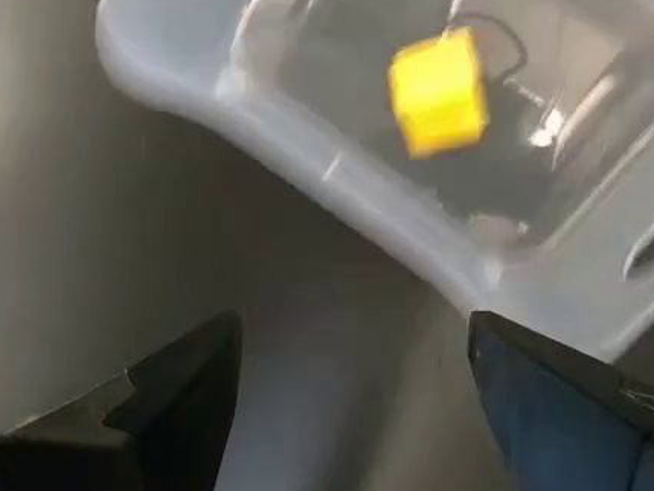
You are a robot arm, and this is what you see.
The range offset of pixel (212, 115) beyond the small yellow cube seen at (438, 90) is 3.7 cm.
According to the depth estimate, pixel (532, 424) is 8.2 cm from the camera.
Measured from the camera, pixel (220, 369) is 8.8 cm away.
